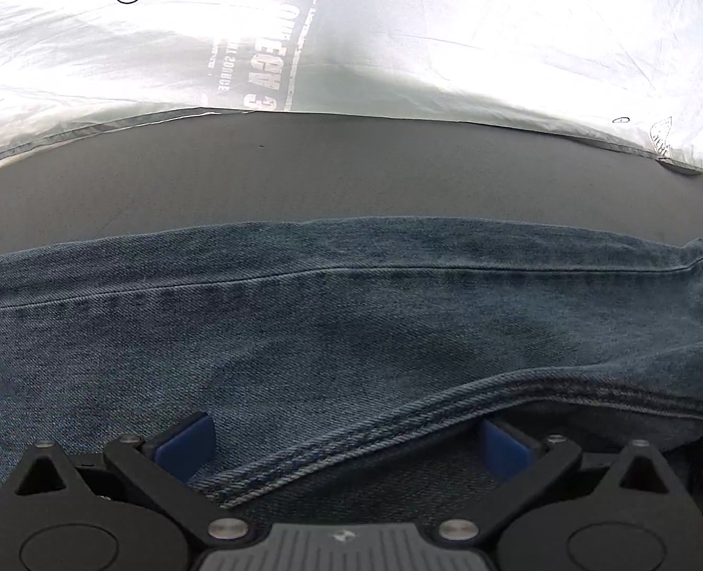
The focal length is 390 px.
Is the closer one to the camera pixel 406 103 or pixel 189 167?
pixel 189 167

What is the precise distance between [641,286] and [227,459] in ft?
0.918

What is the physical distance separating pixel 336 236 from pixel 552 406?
0.127 meters

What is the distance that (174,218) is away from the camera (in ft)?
0.779

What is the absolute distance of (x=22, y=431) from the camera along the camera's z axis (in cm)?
12.5

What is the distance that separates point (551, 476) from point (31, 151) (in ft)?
1.646

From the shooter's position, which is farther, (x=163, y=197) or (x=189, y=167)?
(x=189, y=167)

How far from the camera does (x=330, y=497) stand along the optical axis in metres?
0.122

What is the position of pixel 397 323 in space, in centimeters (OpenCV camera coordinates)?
(2.1, 1.7, 17.5)

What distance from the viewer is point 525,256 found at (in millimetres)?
208

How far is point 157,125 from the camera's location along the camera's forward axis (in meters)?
0.330

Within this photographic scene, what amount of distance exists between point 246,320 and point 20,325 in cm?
13.1

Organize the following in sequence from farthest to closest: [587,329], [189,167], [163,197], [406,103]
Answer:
[406,103] → [189,167] → [163,197] → [587,329]

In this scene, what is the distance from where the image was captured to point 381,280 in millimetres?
183

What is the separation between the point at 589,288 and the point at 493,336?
9.0 centimetres

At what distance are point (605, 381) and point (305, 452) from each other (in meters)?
0.123

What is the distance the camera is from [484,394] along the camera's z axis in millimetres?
131

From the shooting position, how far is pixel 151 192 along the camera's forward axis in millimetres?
256

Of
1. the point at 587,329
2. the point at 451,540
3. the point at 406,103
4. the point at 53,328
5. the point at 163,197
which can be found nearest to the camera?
the point at 451,540

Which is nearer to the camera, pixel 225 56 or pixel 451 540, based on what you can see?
pixel 451 540

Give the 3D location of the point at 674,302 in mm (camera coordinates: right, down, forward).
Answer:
(248, 5, 223)

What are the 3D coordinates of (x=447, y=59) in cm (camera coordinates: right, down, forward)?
(9.5, -22.6, 33.1)

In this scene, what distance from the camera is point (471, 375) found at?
0.165 meters
